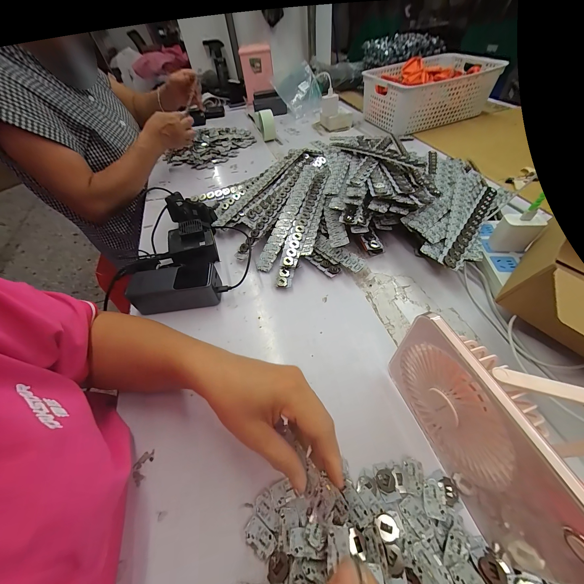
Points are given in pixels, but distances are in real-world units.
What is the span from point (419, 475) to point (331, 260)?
30.3 centimetres

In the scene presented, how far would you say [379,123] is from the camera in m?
0.802

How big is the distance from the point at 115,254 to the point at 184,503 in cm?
73.1

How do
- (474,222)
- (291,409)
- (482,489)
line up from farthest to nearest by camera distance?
(474,222), (482,489), (291,409)

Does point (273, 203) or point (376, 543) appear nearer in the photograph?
point (376, 543)

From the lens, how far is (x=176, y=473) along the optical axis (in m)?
0.262

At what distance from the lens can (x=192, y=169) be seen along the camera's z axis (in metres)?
0.737

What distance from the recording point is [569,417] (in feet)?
0.729

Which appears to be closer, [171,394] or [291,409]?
[291,409]

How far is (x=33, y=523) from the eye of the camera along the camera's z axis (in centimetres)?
13.5

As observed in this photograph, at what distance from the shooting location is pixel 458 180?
47.1 centimetres

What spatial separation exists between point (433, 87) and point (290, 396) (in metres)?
0.853

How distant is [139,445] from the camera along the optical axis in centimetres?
28.1

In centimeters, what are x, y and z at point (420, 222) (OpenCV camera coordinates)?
(21.4, -11.6, 40.7)

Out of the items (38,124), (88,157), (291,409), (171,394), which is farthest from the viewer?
(88,157)

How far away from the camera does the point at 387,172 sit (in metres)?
0.447

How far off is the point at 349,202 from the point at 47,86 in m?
0.705

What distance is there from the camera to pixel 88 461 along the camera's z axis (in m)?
0.173

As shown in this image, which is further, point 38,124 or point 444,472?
point 38,124

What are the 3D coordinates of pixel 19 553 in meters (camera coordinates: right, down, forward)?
(-0.141, 0.136, 0.127)

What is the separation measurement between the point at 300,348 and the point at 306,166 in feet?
1.236

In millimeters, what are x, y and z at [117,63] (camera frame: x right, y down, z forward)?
(-1057, -1388, 1487)

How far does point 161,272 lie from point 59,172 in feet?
1.318
